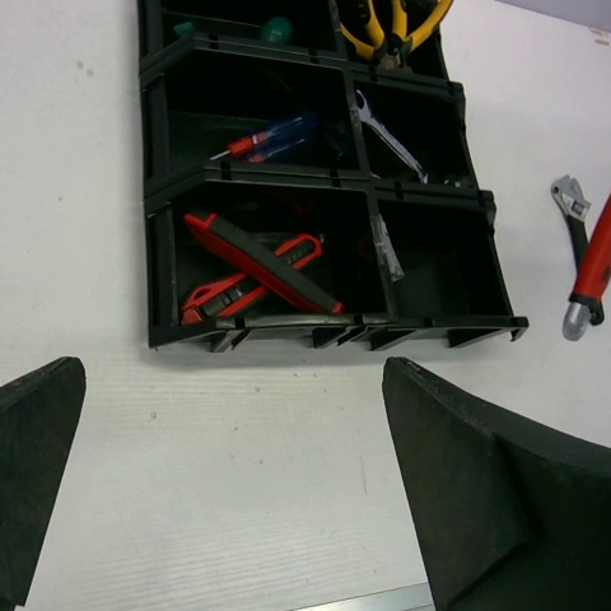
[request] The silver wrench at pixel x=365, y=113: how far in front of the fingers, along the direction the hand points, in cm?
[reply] roughly 34.6 centimeters
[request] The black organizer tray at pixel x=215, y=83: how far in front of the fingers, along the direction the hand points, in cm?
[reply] roughly 34.0 centimeters
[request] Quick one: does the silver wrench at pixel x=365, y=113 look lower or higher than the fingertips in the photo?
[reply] higher
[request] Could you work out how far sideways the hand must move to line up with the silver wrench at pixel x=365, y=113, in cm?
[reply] 11.1 centimeters to the right
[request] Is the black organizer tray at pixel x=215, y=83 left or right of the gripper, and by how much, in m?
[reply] 0.025 meters to the left
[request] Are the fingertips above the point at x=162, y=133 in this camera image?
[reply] no
